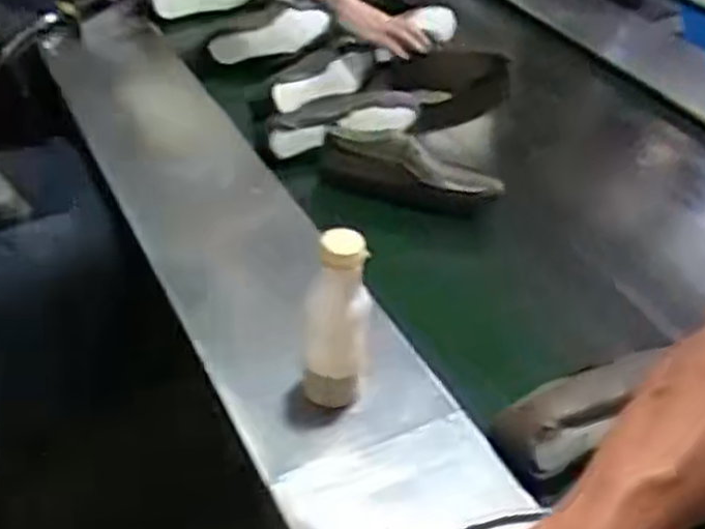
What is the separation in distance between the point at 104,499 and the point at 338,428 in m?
0.53

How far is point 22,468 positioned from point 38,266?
29.1 cm

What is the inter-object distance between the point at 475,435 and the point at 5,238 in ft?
2.15

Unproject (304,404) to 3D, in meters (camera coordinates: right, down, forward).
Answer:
(-0.050, 0.146, 0.857)

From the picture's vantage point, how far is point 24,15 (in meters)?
1.42

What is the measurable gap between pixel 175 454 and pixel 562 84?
1.10 m

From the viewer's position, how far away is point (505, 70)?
163.9 cm

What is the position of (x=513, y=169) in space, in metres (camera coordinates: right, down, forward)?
(0.330, -0.195, 1.680)

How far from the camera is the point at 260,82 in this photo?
1491 mm

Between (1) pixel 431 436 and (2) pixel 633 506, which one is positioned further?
(1) pixel 431 436

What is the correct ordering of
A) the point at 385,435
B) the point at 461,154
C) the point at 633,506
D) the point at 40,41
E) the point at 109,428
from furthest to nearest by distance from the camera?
the point at 461,154
the point at 40,41
the point at 109,428
the point at 385,435
the point at 633,506

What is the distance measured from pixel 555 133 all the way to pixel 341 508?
3.869 ft

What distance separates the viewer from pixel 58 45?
1452mm

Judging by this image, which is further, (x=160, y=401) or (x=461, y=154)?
(x=461, y=154)

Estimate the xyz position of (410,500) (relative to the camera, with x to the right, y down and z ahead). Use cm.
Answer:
(5.5, 22.3, 78.1)

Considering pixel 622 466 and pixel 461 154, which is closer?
pixel 622 466

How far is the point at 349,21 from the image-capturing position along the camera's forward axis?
1.57 metres

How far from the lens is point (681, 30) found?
265.7cm

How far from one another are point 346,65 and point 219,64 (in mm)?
240

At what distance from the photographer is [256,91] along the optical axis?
1.47 m

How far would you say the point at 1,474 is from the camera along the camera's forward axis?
1136 millimetres

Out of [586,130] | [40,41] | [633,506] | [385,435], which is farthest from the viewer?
[586,130]

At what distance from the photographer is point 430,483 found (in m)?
0.80
